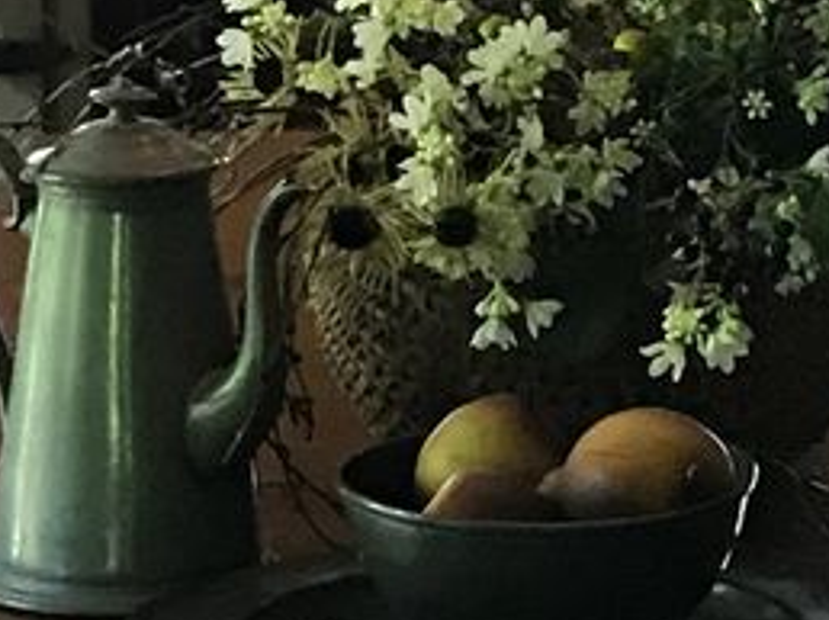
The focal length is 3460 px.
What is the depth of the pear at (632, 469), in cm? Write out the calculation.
Edge pixels: (545, 483), (737, 464)
Real size ≈ 8.8 cm
Size in the image = √((737 - 545)² + (483 - 464)²) = 193 px
Distance = focal length · real size / size in the image = 3460 · 8.8 / 193 = 157.8 cm
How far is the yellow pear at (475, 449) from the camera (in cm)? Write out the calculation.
Edge pixels: (412, 474), (552, 448)
Real size ≈ 6.7 cm
Size in the image = √((552 - 412)² + (474 - 448)²) = 142 px
Distance = focal length · real size / size in the image = 3460 · 6.7 / 142 = 163.3 cm
